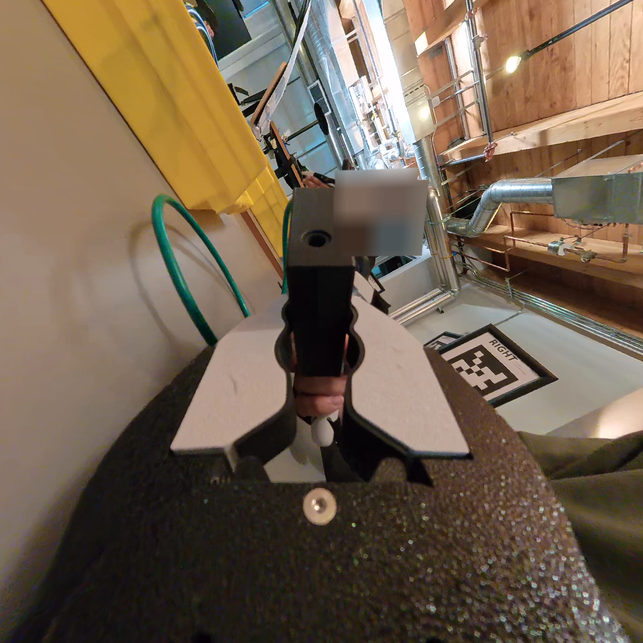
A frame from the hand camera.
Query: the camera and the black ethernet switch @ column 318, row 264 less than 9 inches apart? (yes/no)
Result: Yes
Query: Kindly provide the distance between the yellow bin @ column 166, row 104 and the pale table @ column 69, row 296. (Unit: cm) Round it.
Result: 25 centimetres
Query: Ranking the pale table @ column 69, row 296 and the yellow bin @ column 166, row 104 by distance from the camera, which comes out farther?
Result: The yellow bin
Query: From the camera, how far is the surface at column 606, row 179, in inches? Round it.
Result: 66 inches
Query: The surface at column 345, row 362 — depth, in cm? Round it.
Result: 22 centimetres
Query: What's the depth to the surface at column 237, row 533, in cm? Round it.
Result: 5 centimetres
